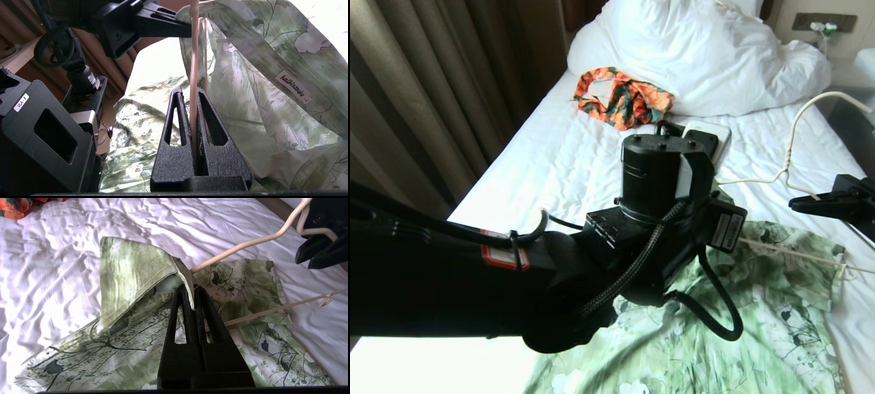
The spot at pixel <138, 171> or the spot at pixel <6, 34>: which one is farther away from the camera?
the spot at pixel <6, 34>

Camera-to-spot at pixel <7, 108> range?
~28.6 centimetres

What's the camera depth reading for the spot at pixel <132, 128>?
~47.8 centimetres

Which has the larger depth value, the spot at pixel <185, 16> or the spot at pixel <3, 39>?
the spot at pixel <3, 39>

